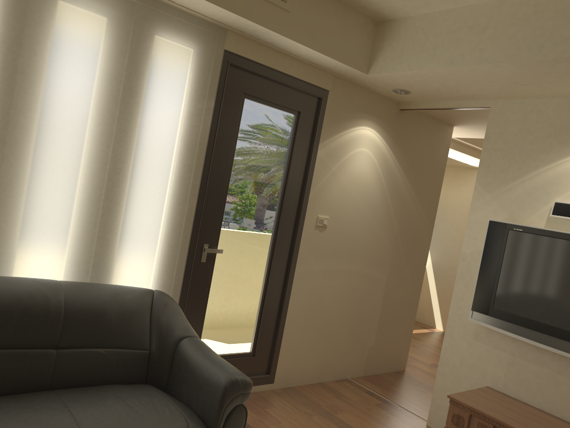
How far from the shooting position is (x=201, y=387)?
2540mm

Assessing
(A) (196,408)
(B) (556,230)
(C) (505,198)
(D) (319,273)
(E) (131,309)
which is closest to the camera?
(A) (196,408)

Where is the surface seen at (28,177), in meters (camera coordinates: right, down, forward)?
(-1.38, -0.20, 2.66)

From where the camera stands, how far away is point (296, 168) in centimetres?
389

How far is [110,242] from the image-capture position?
299 centimetres

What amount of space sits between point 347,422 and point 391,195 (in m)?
2.04

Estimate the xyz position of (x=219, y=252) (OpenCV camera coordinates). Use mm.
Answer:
(-464, 275, 3506)

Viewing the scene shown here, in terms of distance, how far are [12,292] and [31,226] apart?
444 millimetres

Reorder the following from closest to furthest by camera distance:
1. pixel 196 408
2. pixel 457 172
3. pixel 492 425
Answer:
1. pixel 196 408
2. pixel 492 425
3. pixel 457 172

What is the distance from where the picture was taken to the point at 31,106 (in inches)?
103

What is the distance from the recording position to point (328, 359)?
4428mm

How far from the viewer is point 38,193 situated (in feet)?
8.86

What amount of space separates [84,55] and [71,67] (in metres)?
0.10

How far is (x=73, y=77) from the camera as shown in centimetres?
272

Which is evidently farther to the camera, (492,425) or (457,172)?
(457,172)

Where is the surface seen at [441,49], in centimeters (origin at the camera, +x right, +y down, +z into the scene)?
(104, -109, 330)

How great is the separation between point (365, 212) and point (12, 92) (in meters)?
2.92

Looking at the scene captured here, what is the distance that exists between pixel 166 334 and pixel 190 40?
1813mm

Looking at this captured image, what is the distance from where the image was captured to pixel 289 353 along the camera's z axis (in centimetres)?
411

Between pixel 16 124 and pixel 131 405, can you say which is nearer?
pixel 131 405

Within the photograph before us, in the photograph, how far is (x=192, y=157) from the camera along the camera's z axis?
128 inches

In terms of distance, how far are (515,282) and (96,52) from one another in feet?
10.0

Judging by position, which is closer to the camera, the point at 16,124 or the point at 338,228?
the point at 16,124
